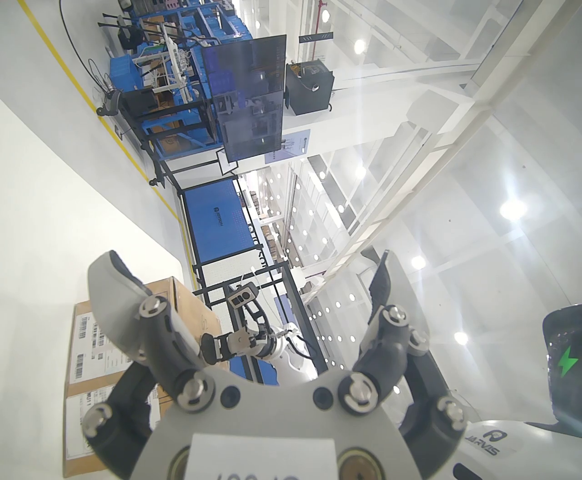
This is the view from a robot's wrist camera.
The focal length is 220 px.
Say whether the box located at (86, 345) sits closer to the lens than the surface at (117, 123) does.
yes
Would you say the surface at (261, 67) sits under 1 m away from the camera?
no
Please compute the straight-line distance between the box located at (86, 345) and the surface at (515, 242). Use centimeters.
approx. 677.7 cm
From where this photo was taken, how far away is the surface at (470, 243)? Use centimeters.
approx. 537.3 cm
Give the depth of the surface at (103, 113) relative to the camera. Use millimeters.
approx. 1850 mm
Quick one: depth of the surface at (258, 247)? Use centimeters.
approx. 362.9 cm
